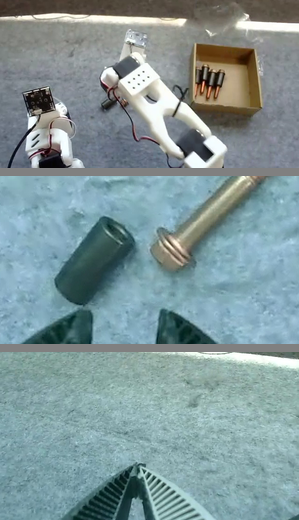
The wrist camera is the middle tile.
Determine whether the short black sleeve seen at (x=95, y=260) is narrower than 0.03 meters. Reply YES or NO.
YES.
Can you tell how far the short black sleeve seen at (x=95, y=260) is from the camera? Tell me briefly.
Approximately 0.182 meters.
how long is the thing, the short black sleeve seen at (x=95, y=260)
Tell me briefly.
around 0.038 meters
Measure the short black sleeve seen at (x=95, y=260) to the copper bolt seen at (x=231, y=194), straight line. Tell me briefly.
Just about 0.058 meters.
